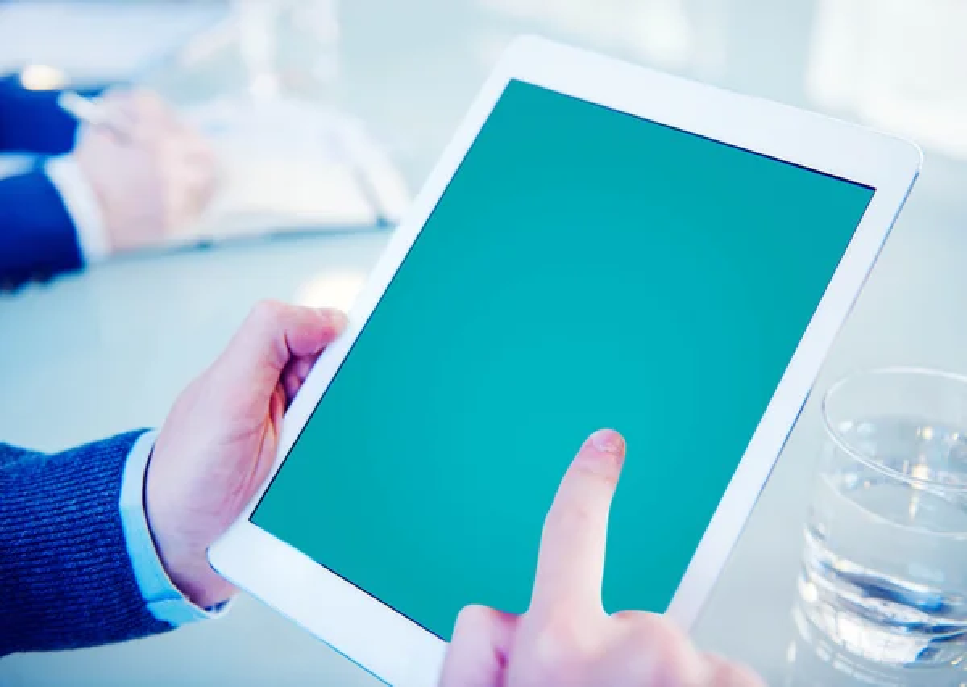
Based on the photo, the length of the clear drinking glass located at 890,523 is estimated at 11.5 cm.
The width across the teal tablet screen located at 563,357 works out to 15.3 cm.
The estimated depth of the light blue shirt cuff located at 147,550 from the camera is 54.1 cm.
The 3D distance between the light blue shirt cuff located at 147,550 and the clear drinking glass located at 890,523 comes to 28.8 cm.
